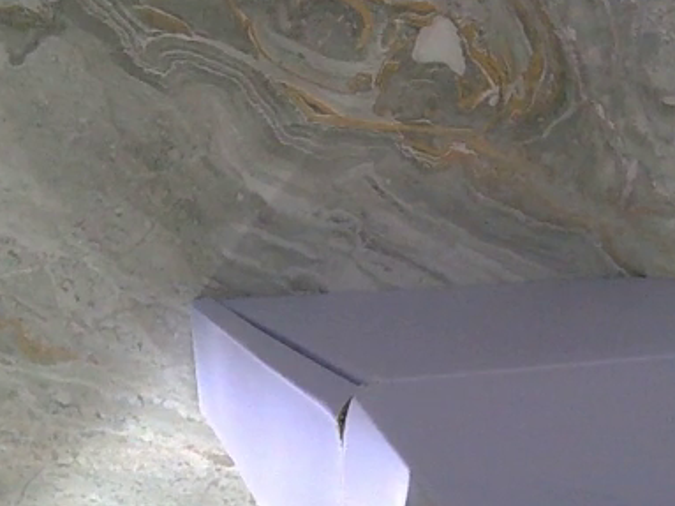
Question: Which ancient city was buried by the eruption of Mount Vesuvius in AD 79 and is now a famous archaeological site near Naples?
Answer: The city was Pompeii.

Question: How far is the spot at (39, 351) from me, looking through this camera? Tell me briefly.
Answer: That's 22.5 cm.

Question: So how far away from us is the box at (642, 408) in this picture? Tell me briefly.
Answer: Estimated at 11.4 cm.

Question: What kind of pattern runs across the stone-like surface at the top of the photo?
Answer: It has swirling, wavy veins in grey, white and golden-brown.

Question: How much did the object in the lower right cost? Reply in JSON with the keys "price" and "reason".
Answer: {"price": null, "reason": "The photo does not show what it cost."}

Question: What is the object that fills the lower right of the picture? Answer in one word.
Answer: Box

